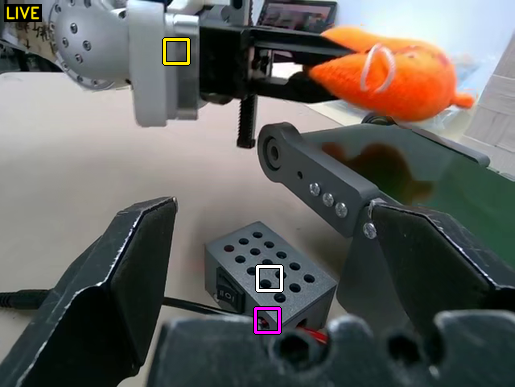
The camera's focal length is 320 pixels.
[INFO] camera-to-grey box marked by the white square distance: 15.4 centimetres.
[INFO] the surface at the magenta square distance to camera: 14.0 centimetres.
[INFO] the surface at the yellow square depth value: 15.0 centimetres.
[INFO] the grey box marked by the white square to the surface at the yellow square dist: 11.8 centimetres.
